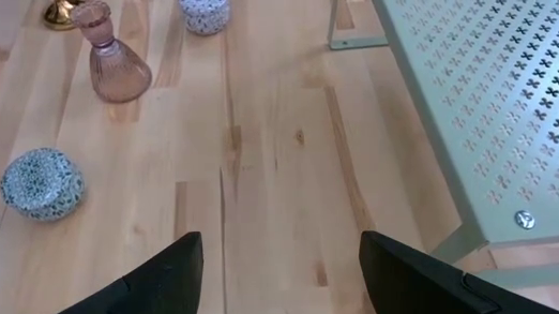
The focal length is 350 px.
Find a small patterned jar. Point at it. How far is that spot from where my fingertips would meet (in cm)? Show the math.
Where the fingertips would meet: pixel (291, 252), depth ~ 10.9 cm
Small patterned jar: pixel (42, 182), depth ~ 29.9 cm
Ahead = object depth - fingertip depth = 29.9 - 10.9 = 19.0 cm
Right of the fingertips ~ -19.7 cm
Down from the fingertips ~ -2.7 cm
Straight-line distance = sqrt(ahead**2 + right**2 + down**2) = sqrt(19.0**2 + (-19.7)**2 + (-2.7)**2) = 27.5 cm
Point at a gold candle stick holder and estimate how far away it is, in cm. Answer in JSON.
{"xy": [55, 16], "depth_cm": 46.6}
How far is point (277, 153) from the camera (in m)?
0.354
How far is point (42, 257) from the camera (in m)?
0.309
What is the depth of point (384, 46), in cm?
42.4
